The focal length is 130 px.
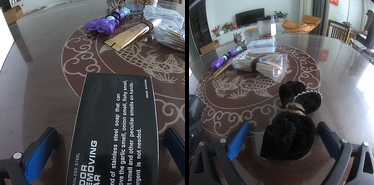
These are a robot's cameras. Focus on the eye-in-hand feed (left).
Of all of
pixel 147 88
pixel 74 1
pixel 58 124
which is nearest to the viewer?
pixel 147 88

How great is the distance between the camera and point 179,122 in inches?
4.26

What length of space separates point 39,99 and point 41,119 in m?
0.028

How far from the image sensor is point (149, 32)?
21.0 cm

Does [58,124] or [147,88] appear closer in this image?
[147,88]

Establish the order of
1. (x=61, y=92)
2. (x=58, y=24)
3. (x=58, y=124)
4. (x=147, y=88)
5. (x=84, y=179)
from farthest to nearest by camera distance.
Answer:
(x=58, y=24) → (x=61, y=92) → (x=58, y=124) → (x=147, y=88) → (x=84, y=179)

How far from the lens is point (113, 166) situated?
6.6cm

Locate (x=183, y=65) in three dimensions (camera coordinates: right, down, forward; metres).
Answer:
(0.137, -0.042, 0.153)

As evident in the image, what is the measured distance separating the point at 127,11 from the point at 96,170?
30.8cm

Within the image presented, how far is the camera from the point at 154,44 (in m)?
0.187

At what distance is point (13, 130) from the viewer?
0.128 meters

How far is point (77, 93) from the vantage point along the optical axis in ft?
0.478

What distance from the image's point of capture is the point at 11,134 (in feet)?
0.410

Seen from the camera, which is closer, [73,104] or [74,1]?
[73,104]

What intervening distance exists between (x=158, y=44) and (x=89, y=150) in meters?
0.202

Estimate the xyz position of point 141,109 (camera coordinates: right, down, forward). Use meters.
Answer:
(0.035, 0.013, 0.087)

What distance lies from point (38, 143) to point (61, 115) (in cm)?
5.0

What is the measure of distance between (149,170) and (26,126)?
0.428ft

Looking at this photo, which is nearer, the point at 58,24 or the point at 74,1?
the point at 58,24

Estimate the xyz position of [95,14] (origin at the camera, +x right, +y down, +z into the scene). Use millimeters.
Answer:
(1, -202, 286)

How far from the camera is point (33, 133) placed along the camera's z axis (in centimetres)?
12.3

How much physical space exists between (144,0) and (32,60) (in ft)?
1.232

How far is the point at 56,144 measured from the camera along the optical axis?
113 mm
